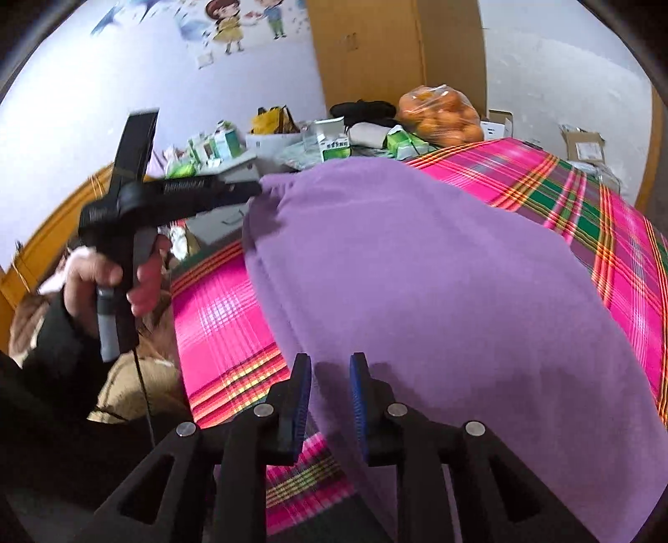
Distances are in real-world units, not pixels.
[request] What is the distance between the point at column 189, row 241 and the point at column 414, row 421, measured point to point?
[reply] I'd say 41.9 in.
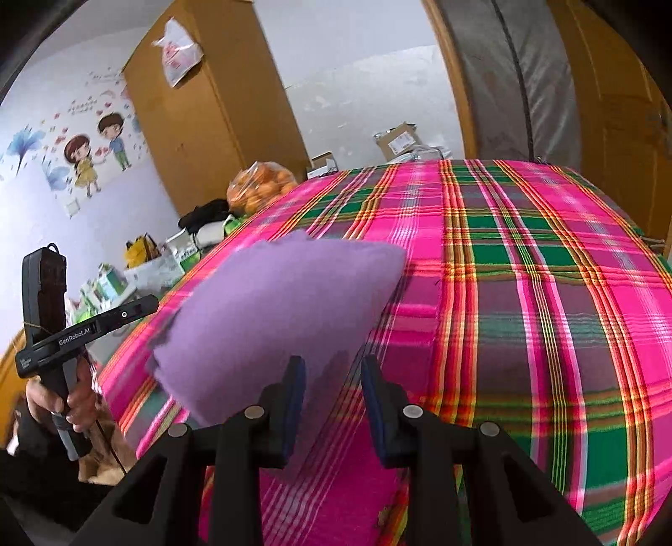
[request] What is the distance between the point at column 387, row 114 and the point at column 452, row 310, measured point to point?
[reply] I'd say 54.3 in.
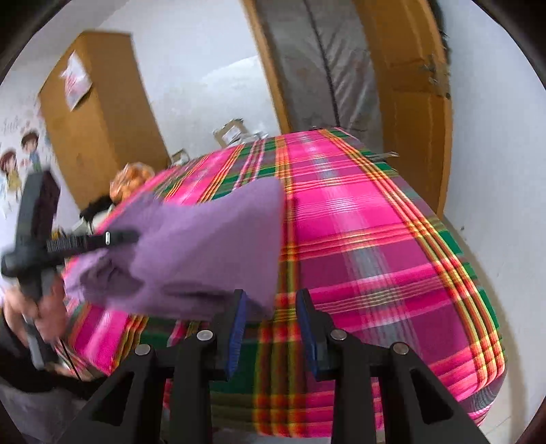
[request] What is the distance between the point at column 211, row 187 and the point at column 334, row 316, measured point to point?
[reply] I'd say 14.5 in.
